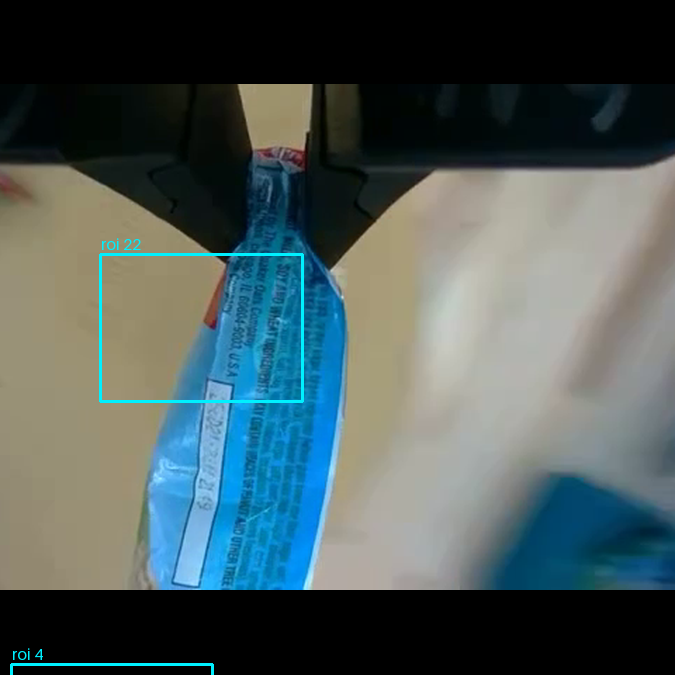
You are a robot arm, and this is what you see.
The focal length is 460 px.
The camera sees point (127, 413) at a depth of 26.0 cm.
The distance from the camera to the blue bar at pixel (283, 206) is 8.8 cm.
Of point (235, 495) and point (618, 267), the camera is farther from point (618, 267).
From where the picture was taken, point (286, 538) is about 8.8 cm away.
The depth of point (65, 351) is 25.4 cm.
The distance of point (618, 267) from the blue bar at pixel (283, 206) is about 26.2 cm.
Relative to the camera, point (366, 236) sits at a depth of 26.2 cm.
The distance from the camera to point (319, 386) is 8.8 cm.
